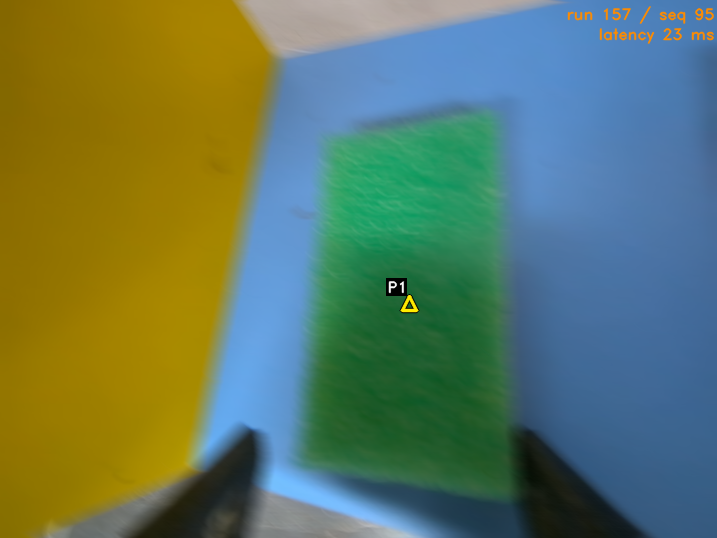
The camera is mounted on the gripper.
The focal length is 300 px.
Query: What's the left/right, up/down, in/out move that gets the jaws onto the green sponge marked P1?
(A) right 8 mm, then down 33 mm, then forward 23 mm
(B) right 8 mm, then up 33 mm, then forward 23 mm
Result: (B) right 8 mm, then up 33 mm, then forward 23 mm
